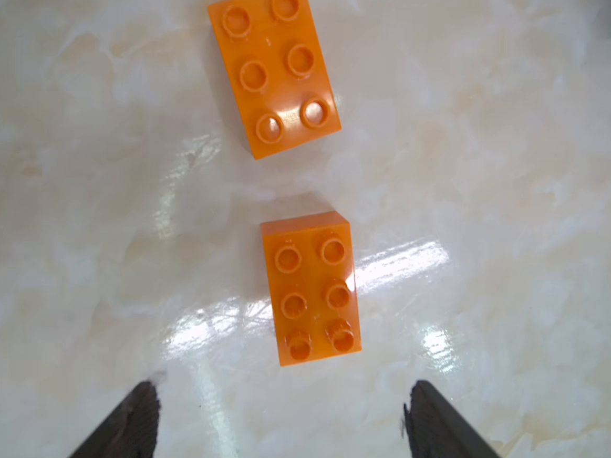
Query: Give the two-axis move, ignoring depth, that centers the gripper on the orange brick at <263, 23>.
a) left by 8 mm; down by 83 mm
b) left by 8 mm; up by 83 mm
Result: b
Query: How far is the orange brick at <263, 23> from where the picture was taken?
a) 68 mm
b) 41 mm
c) 113 mm
Result: c
